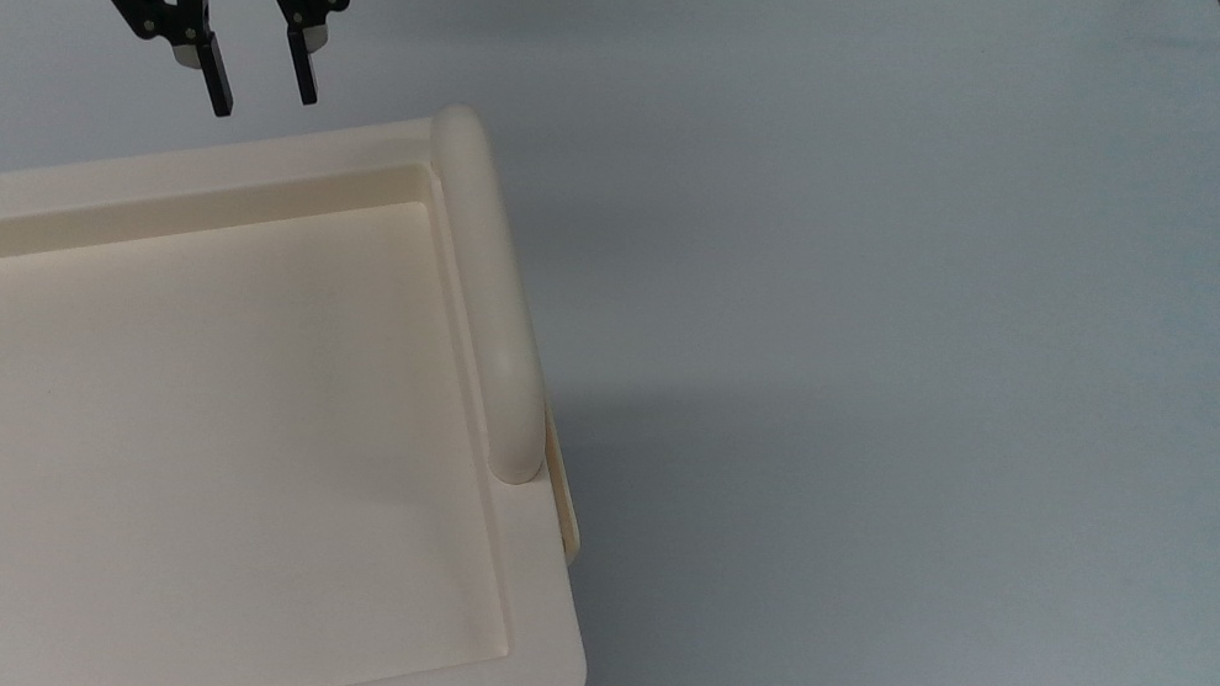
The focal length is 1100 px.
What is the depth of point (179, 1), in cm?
51.7
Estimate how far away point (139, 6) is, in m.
0.516
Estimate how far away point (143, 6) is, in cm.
51.6
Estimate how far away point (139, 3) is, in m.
0.515
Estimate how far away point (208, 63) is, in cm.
53.5
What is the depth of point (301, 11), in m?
0.524
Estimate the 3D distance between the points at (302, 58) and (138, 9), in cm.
7.9
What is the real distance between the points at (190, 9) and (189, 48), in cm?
2.1
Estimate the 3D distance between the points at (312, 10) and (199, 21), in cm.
5.4
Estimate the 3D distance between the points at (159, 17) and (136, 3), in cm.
1.3
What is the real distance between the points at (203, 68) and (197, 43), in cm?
1.2
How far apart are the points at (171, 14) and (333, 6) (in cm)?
7.7
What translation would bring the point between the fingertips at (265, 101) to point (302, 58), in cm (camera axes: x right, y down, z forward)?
2.2, -1.6, -2.1
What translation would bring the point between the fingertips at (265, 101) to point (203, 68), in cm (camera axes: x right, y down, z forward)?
-2.6, -1.1, -2.3
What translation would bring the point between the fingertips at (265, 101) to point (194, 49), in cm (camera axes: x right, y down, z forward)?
-3.0, -2.0, -2.4
